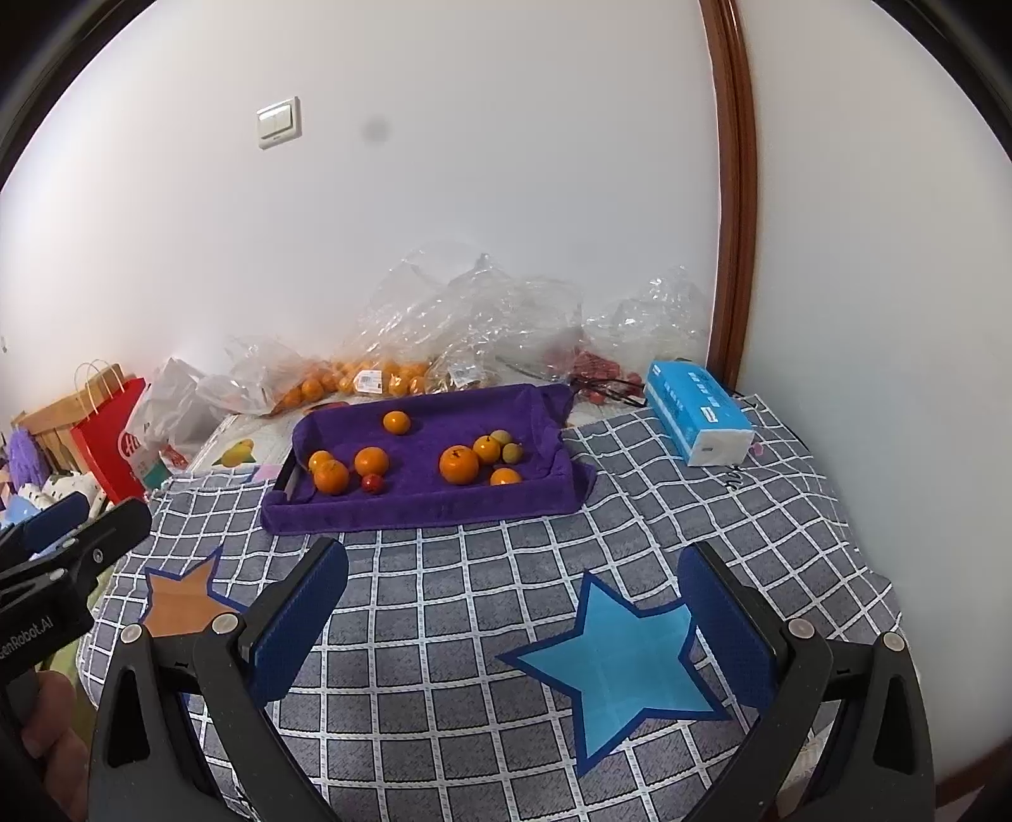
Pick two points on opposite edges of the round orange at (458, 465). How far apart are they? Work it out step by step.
Actual span ≈ 4.4 cm
Edge pixels: (439, 465), (479, 465)
Span in the image = 479 − 439 = 40 px
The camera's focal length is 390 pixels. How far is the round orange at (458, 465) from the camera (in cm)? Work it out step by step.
Distance from the camera = focal length × actual span / span in the image = 390 × 4.4 / 40 = 42.9 cm
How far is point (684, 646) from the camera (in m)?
0.248
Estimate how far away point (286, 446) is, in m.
0.511
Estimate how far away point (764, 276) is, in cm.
53.4
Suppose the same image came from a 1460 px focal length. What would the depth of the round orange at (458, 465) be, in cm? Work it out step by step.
Distance from the camera = focal length × actual span / span in the image = 1460 × 4.4 / 40 = 160.6 cm
